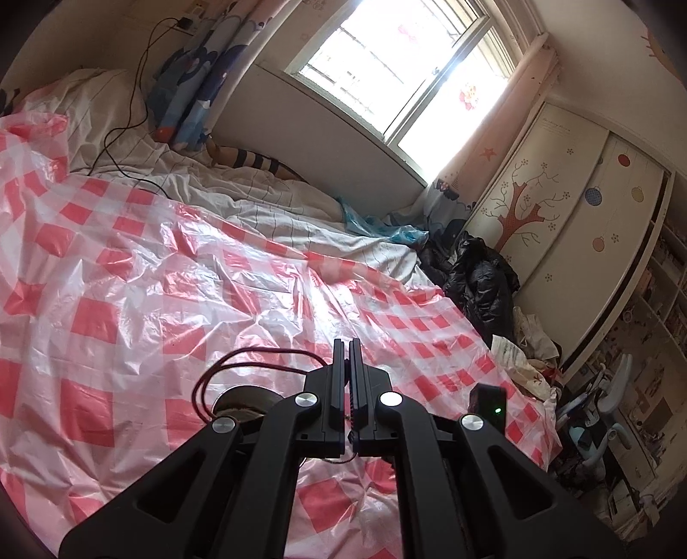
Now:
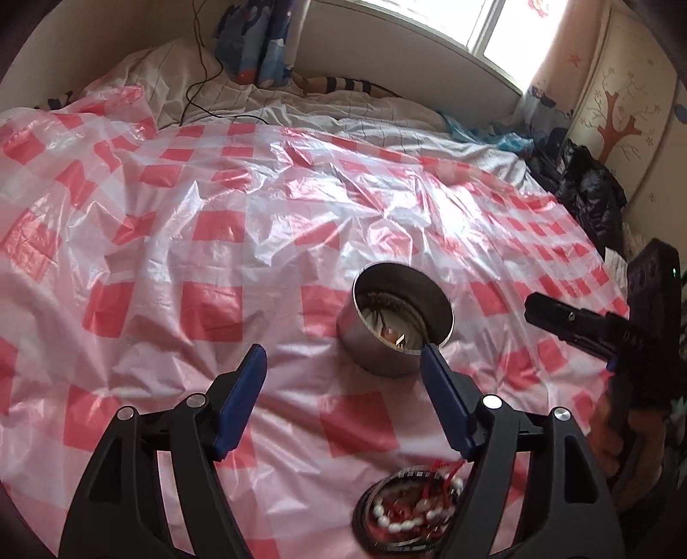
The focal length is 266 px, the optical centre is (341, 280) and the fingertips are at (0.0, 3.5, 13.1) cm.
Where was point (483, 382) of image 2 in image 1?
[347, 491]
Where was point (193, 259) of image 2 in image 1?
[70, 355]
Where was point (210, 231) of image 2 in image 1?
[87, 324]
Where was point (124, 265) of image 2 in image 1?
[13, 341]
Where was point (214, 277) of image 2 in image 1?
[87, 379]
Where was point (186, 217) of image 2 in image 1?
[68, 302]
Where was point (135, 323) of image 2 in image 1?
[24, 411]
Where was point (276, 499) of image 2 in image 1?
out of view
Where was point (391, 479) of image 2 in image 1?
out of view
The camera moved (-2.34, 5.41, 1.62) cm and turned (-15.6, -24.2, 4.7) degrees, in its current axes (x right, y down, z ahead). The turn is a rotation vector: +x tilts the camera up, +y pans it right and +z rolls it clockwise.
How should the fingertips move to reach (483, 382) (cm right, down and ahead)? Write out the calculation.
Same point in image 1: (347, 491)
Lens distortion: too large to triangulate
Depth by eye ~ 23.6 cm
Right of the camera ~ 15.0 cm
Down from the camera ~ 10.7 cm
Offset = (right, down, depth) - fingertips = (15.0, 10.7, 23.6) - (0.0, 3.5, 13.1) = (15.0, 7.2, 10.5) cm
Is that point where the fingertips would close? no
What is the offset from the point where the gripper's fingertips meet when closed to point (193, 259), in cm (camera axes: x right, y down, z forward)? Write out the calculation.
Same point in image 1: (70, 355)
Lens distortion: too large to triangulate
Depth by eye ~ 22.7 cm
Right of the camera ~ -14.3 cm
Down from the camera ~ -1.9 cm
Offset = (right, down, depth) - fingertips = (-14.3, -1.9, 22.7) - (0.0, 3.5, 13.1) = (-14.3, -5.4, 9.6) cm
Is that point where the fingertips would close? no
